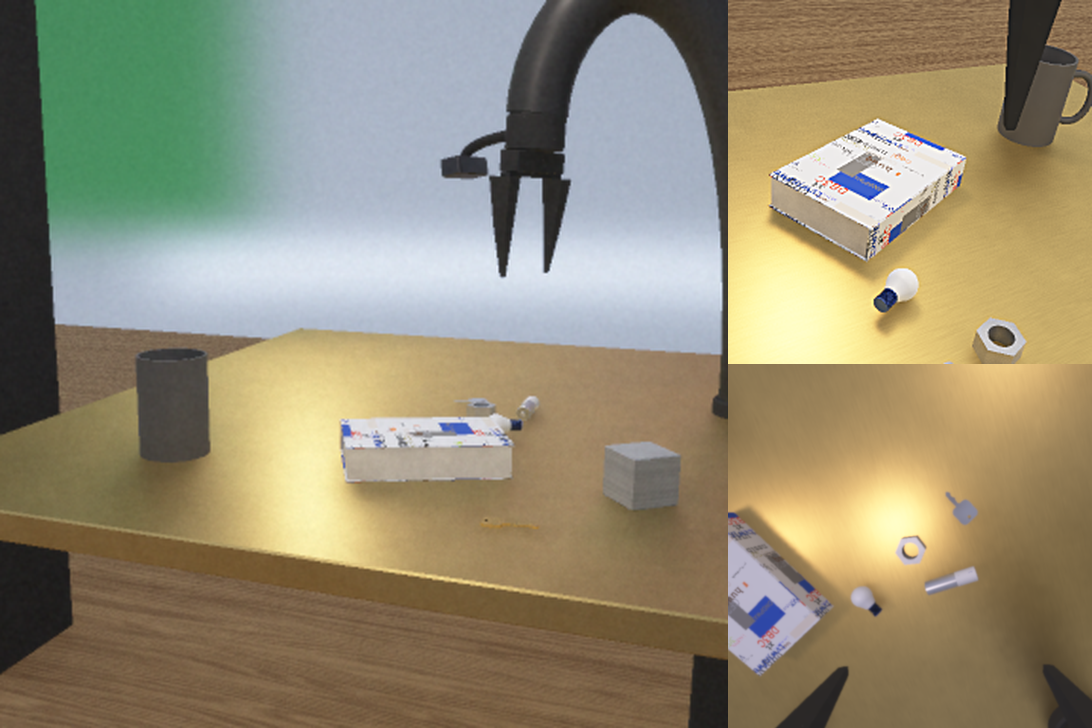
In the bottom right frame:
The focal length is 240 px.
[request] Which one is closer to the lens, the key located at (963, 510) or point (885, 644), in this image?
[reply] The key located at (963, 510).
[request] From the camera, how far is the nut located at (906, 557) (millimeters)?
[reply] 299 mm.
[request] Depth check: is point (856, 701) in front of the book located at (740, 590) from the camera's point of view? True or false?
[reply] False.
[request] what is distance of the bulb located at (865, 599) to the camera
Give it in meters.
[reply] 0.306 m.
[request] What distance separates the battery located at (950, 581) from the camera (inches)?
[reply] 11.4 in.
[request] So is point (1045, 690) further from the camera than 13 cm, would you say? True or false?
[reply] True.
